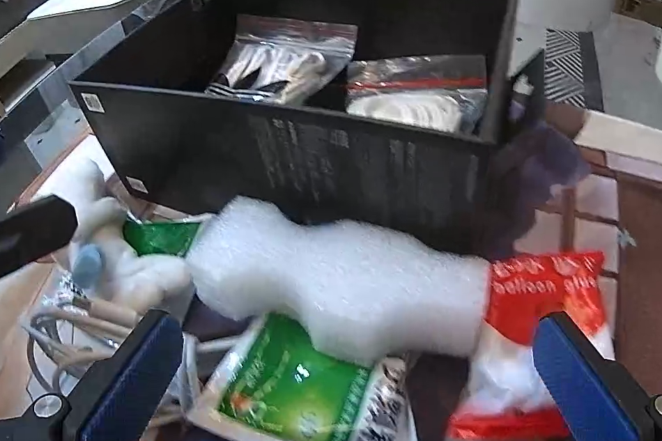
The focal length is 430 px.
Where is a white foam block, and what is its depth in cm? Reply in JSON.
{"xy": [371, 294], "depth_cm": 11.7}
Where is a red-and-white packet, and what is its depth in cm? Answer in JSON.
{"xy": [506, 401], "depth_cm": 11.1}
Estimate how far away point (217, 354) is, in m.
0.129
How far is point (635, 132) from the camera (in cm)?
21.3
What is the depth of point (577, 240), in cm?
16.8
